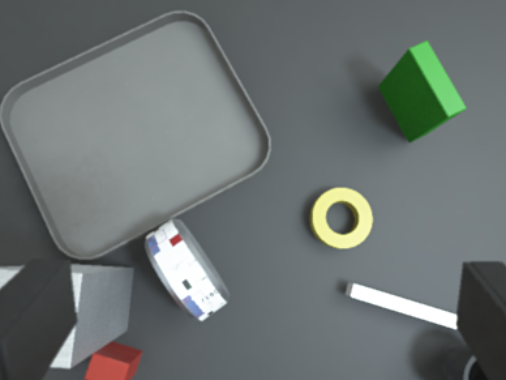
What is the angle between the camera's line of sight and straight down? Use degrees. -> 8°.
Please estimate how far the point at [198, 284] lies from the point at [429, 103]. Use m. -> 0.245 meters.
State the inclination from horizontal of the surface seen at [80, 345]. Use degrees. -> 90°.
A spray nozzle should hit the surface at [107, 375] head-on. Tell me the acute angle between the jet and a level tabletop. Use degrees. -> 90°.
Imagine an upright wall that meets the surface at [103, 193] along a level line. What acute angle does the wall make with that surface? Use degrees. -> 90°.
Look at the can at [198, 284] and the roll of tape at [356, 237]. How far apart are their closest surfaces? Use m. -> 0.096 meters.
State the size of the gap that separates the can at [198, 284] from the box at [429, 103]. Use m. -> 0.229 meters.
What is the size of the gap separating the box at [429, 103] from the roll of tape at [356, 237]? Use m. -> 0.079 meters.
